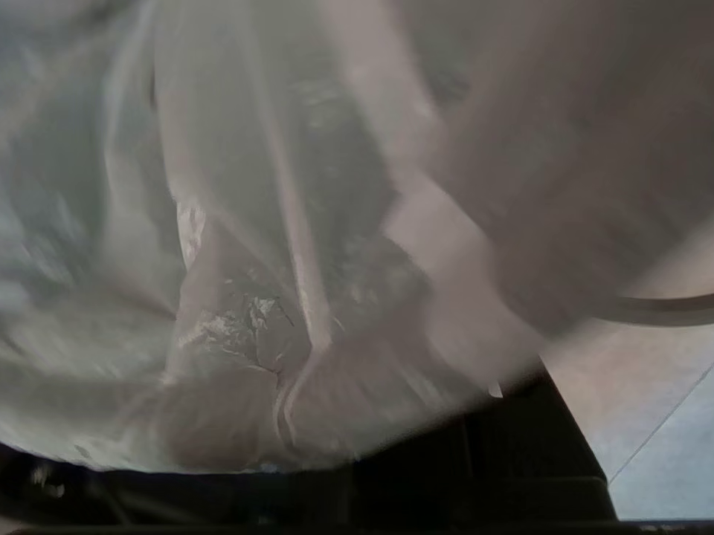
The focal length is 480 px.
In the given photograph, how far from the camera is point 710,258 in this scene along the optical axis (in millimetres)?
344

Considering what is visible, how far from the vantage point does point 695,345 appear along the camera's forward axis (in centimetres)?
39.6

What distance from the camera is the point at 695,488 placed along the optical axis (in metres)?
0.50

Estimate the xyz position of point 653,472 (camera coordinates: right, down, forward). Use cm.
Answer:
(33.8, 23.4, 50.6)

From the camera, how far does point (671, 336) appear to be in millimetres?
398

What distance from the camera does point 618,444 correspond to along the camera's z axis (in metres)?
0.50

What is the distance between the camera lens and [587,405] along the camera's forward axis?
1.556ft

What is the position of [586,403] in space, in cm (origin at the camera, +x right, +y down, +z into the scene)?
(24.0, 14.2, 47.4)

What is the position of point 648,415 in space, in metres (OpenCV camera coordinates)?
(0.301, 0.153, 0.461)

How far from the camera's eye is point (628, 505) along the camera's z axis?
54.5 cm

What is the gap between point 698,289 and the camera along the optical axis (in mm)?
363

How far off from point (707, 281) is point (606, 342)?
0.330 feet

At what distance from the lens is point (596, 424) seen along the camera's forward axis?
0.49 meters
